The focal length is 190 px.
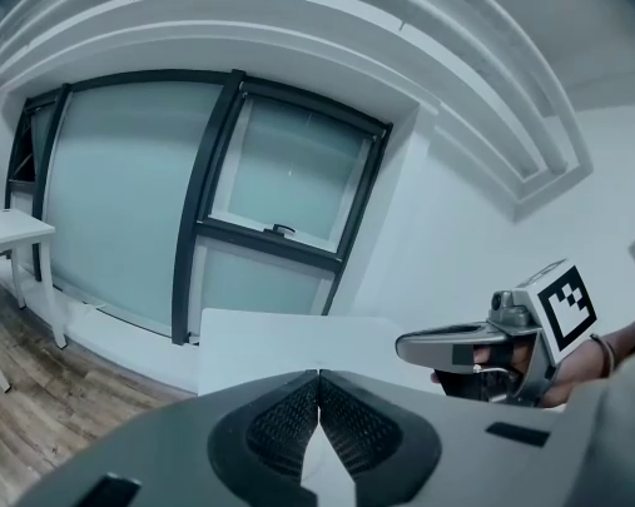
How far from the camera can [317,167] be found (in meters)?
1.013

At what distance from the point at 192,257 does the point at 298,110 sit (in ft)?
3.311

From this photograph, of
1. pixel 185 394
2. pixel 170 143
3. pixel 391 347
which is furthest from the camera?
pixel 170 143

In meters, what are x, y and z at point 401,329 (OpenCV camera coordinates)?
(0.365, 0.324, 0.734)

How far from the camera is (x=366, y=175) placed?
1.015 metres

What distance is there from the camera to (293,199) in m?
1.032

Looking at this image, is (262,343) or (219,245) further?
(219,245)

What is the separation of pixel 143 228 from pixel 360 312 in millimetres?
1332

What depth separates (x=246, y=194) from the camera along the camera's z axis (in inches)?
39.03

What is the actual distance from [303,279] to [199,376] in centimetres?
88.0

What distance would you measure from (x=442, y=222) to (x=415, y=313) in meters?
0.498

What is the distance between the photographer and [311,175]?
1018 millimetres

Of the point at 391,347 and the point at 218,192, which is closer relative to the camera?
the point at 391,347

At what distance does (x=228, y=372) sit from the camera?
28.7 cm

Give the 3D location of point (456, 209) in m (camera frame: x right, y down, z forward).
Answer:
(0.715, -0.242, 0.853)

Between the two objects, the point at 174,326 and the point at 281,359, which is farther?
the point at 174,326

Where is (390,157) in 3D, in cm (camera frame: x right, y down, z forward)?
(36.9, -50.1, 90.0)

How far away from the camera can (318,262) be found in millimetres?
1061

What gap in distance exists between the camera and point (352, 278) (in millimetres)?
926

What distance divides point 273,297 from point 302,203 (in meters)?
0.584

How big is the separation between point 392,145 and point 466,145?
41.4 centimetres

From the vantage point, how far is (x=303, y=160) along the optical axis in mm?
997

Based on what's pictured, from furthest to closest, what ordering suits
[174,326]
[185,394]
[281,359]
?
[174,326]
[185,394]
[281,359]
